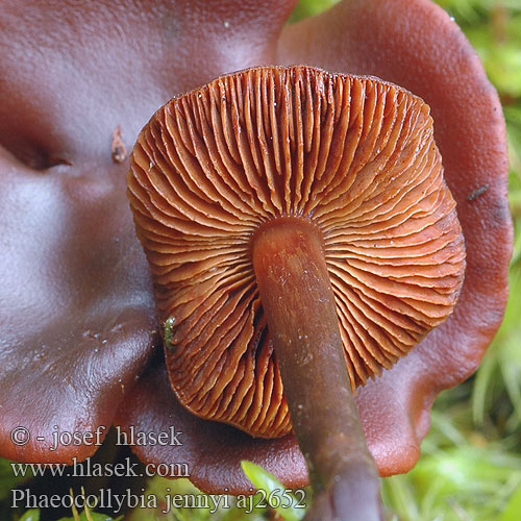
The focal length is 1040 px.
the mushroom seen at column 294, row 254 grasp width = 2 cm
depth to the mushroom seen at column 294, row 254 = 8 cm
